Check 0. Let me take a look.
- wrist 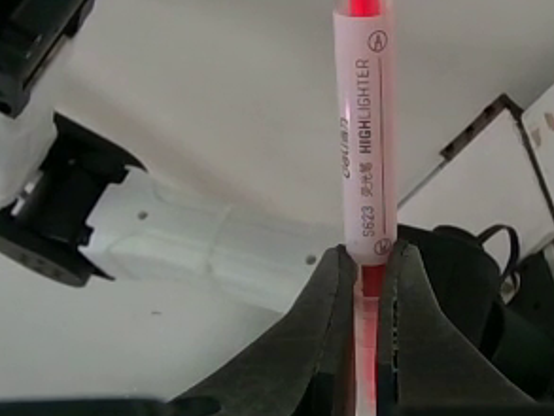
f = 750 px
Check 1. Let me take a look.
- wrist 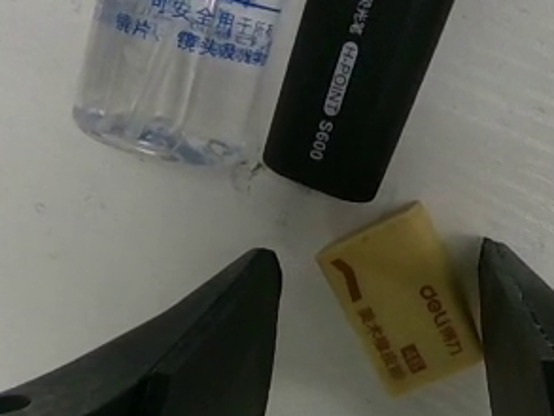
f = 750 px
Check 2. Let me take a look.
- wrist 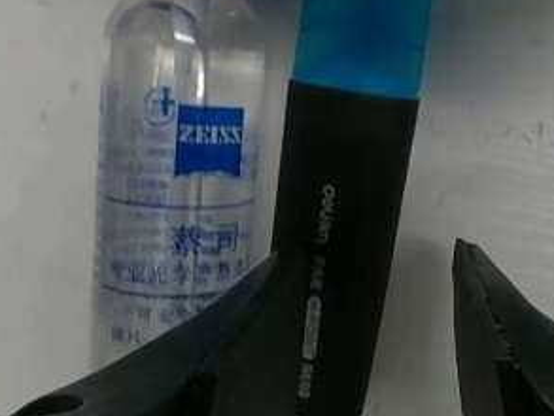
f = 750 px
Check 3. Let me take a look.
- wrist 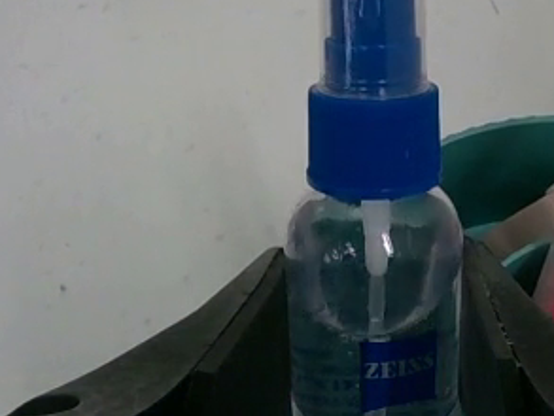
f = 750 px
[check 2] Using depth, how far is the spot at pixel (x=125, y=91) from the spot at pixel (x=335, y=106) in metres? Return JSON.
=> {"value_m": 0.040}
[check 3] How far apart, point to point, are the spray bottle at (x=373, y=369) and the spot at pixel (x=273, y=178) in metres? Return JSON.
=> {"value_m": 0.185}
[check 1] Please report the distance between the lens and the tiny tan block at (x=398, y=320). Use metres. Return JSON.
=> {"value_m": 0.143}
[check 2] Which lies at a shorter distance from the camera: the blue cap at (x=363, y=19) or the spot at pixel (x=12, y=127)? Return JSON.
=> {"value": "blue cap at (x=363, y=19)"}
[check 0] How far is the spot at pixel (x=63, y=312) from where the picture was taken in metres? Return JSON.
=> {"value_m": 0.917}
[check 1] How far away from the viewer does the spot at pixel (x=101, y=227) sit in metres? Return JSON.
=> {"value_m": 0.172}
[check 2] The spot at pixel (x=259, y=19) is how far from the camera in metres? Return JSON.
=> {"value_m": 0.165}
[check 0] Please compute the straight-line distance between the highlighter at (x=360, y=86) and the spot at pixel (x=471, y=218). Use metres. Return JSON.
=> {"value_m": 0.549}
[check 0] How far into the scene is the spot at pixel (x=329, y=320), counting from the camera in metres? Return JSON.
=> {"value_m": 0.103}
